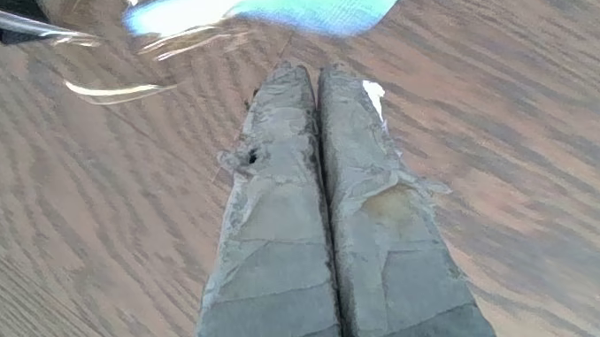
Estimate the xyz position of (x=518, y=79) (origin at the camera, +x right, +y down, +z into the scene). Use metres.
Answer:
(0.087, -0.036, 0.232)

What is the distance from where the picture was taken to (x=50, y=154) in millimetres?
312

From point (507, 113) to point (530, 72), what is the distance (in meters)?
0.019

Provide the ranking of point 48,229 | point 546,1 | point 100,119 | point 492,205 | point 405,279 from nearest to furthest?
point 405,279 < point 546,1 < point 492,205 < point 100,119 < point 48,229

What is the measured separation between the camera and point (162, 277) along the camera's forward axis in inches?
12.44

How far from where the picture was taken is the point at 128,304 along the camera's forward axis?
32.9 cm

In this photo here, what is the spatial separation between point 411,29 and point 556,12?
5.5 cm

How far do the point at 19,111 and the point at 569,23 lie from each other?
27.7cm

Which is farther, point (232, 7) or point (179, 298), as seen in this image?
point (179, 298)

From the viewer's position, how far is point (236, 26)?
0.258 m

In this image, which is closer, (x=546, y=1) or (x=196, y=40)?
(x=546, y=1)

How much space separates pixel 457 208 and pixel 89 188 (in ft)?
0.636

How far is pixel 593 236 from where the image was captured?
9.60 inches

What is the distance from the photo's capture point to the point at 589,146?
233 millimetres

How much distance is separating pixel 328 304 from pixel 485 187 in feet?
0.613

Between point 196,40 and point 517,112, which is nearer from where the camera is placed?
point 517,112

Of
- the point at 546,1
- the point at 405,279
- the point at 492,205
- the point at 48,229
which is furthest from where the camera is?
the point at 48,229

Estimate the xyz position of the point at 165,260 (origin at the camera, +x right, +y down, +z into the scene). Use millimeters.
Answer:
(-74, 50, 312)

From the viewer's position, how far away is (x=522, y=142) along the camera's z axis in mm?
240

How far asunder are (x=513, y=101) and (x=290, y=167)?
167mm

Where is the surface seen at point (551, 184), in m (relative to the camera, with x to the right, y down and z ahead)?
(0.103, 0.006, 0.242)

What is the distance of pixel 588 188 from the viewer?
0.781ft

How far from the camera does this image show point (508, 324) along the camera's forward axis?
0.266 m
